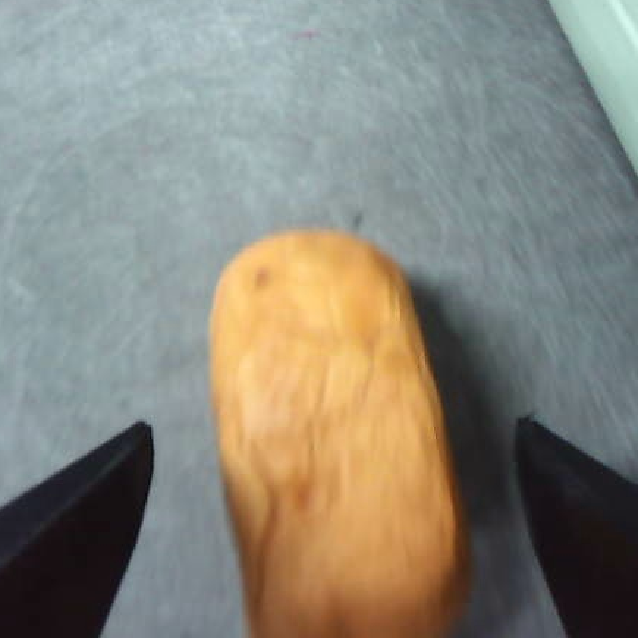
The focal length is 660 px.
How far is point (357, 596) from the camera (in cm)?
11.6
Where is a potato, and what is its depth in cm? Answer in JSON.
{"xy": [336, 434], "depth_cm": 12.4}
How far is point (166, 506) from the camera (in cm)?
17.0
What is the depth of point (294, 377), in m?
0.129
